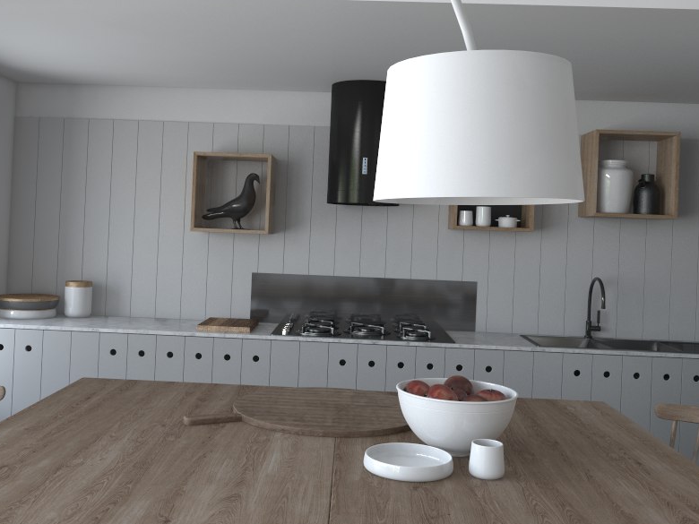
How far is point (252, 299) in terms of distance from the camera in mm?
4760

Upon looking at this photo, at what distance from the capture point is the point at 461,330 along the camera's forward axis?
476cm

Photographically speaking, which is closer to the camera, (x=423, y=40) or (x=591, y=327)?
(x=423, y=40)

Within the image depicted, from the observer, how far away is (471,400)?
2016 millimetres

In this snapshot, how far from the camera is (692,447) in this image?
13.8 ft

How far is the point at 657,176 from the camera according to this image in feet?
15.4

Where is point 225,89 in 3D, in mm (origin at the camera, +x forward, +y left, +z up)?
(4725, 754, 1047)

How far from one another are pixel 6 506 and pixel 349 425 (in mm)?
969

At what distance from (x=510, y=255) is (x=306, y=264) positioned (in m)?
1.22

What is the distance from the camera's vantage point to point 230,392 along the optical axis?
2719 millimetres

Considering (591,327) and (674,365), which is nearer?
(674,365)

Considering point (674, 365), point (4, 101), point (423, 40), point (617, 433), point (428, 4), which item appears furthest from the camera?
point (4, 101)

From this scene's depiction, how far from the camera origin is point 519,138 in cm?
153

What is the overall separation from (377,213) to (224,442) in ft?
9.16

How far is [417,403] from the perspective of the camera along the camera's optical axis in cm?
200

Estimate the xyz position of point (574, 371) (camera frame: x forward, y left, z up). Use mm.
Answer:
(4320, -1206, -582)

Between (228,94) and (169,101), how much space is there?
0.36 meters

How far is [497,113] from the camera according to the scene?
5.01ft

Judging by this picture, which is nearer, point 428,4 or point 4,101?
point 428,4

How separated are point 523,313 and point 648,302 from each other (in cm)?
73

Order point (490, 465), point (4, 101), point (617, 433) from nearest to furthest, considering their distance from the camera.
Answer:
point (490, 465), point (617, 433), point (4, 101)

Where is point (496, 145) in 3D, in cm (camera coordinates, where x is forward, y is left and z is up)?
(152, -28, 22)

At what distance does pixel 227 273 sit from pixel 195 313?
1.01 ft
